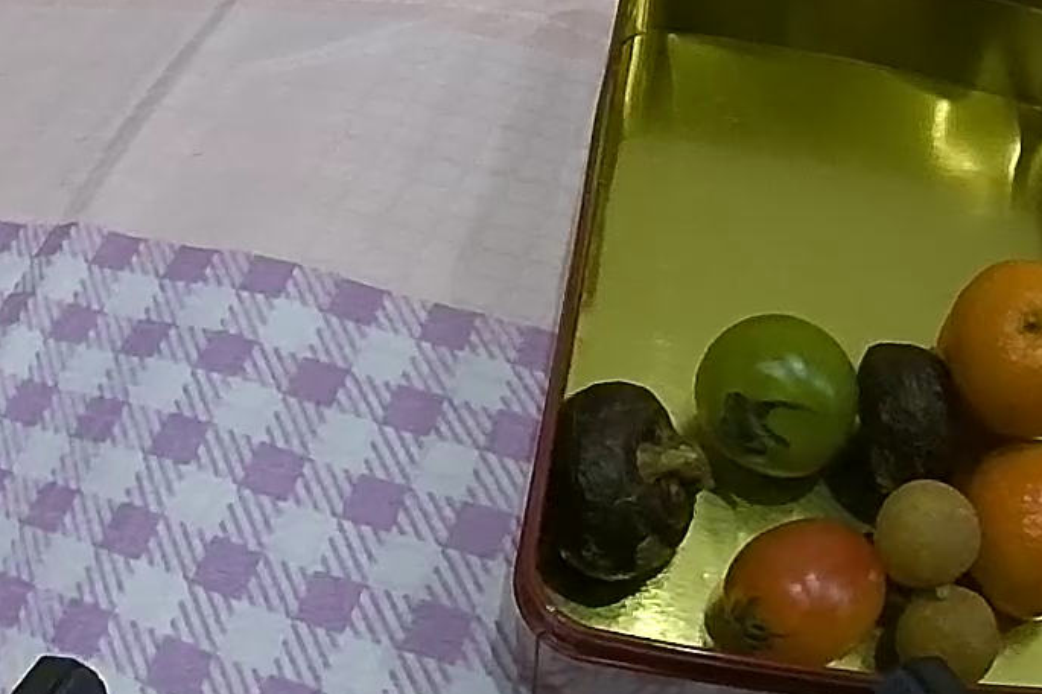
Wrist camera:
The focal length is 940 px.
> Would the test x > width / 2 evaluate to true for the green fruit near (771, 384)?
Options: no | yes
yes
> Someone meant to say 'the left one' of the top orange near (1026, 335) and the green fruit near (771, 384), as the camera sees them, but said 'the right one' by mistake. Which did they intend, the top orange near (1026, 335) or the green fruit near (771, 384)?
Options: the top orange | the green fruit
the green fruit
> After a horizontal flip (left swapped with right), which half of the image would the red tomato near (805, 589) be in, left or right?
Options: right | left
left
> Which half of a mirrored copy of this photo contains the top orange near (1026, 335), left or right?
Options: right | left
left
> Suppose the photo fades out column by column, beginning on the right. Is the gold tray near (831, 130) gone before the middle of the picture?
Options: yes | no
yes
